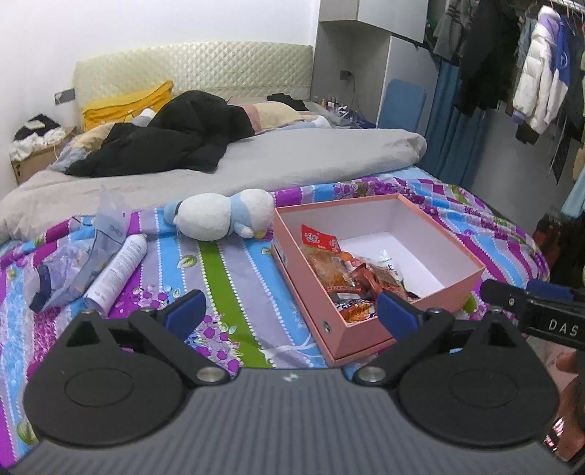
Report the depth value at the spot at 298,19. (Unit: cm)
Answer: 174.6
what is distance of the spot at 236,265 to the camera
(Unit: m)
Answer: 0.578
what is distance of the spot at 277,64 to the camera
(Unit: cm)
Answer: 183.7
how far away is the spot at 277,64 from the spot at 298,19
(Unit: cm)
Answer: 47.5
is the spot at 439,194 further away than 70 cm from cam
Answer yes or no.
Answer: yes
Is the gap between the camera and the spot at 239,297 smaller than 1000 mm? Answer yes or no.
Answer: yes
